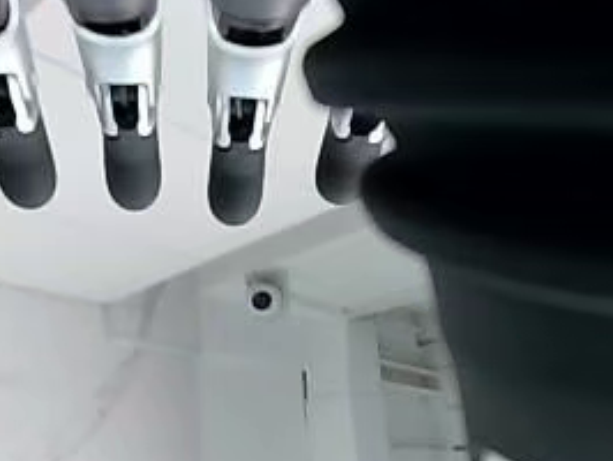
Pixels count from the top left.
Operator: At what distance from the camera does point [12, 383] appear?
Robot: about 107.0 cm
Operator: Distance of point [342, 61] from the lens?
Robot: about 6.9 cm
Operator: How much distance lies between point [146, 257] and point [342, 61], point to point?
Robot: about 102.3 cm
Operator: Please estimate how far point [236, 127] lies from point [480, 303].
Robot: about 10.4 cm
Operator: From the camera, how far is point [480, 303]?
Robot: about 6.8 cm
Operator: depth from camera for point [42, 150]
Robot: about 16.2 cm
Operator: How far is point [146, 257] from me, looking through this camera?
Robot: about 106.0 cm
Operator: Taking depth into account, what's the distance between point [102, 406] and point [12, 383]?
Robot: about 16.8 cm
